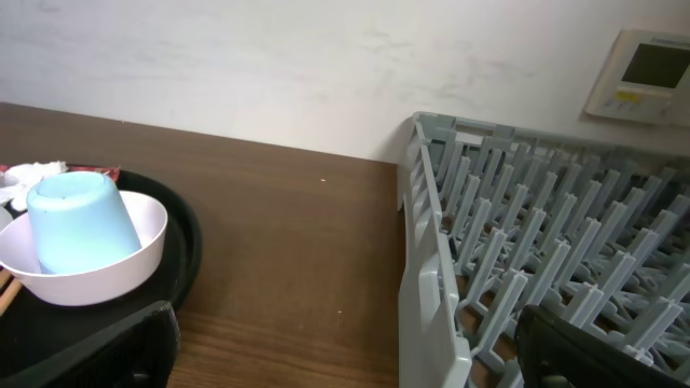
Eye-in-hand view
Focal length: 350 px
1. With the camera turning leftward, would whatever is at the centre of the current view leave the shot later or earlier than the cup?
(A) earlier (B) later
(A)
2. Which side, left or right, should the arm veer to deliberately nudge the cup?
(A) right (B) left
(B)
